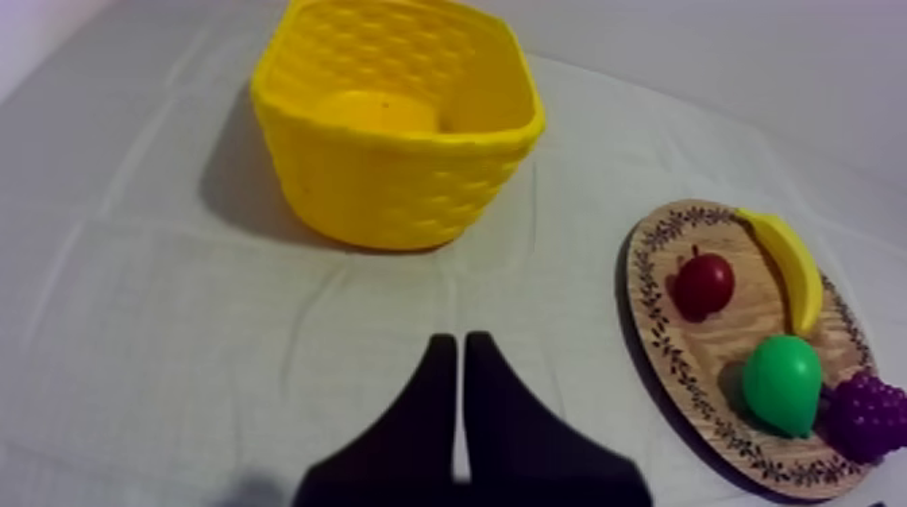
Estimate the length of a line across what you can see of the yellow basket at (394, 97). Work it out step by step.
Real size ≈ 18.0 cm
Edges: (261, 124), (543, 124)
Size in the image = 543 − 261 = 282 px
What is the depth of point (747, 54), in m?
0.67
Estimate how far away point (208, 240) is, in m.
0.35
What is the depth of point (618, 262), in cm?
43.6
